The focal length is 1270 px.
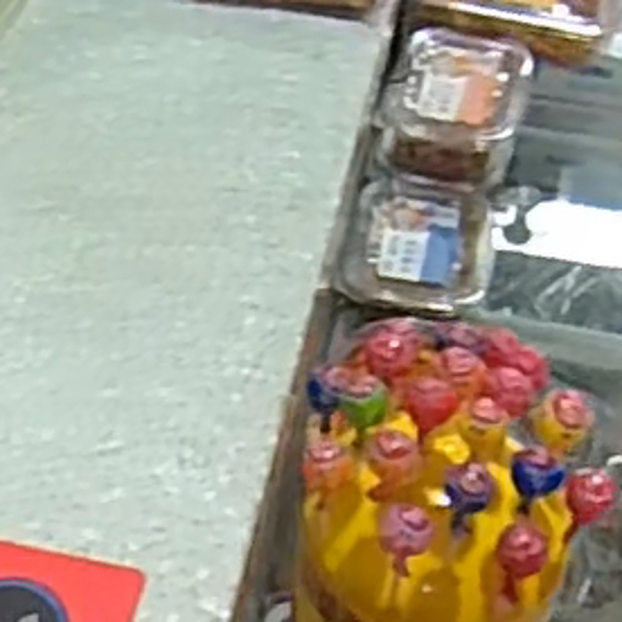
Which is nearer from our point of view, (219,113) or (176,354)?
(176,354)

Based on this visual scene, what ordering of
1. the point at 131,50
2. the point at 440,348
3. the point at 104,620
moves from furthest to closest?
the point at 131,50 > the point at 440,348 > the point at 104,620

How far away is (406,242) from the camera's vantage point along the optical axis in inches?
43.18

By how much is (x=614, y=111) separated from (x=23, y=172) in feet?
2.730

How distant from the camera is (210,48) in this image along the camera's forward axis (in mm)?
844

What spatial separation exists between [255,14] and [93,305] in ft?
1.007

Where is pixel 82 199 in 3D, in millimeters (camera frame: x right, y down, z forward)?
(-131, -64, 721)

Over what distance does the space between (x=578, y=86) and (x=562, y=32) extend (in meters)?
0.138

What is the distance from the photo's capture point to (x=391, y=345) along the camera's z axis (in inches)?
25.47

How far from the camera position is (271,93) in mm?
808

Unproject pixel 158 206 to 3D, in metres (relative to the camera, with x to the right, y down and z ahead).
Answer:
(-0.087, -0.060, 0.723)

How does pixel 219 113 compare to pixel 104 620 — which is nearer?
pixel 104 620

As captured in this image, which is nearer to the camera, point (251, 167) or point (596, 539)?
point (251, 167)

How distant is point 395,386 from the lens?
2.107ft

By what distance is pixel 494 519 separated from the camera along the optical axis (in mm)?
639

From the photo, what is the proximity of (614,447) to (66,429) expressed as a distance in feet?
2.097

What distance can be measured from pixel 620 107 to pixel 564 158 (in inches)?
3.35

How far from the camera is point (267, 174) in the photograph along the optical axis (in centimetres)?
75.0

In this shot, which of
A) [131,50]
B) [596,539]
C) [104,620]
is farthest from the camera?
[596,539]

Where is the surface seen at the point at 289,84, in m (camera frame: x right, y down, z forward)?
(-0.014, -0.146, 0.813)

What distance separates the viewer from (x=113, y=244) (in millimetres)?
697

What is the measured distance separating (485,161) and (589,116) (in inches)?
10.85

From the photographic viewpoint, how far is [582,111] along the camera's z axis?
1.401 metres
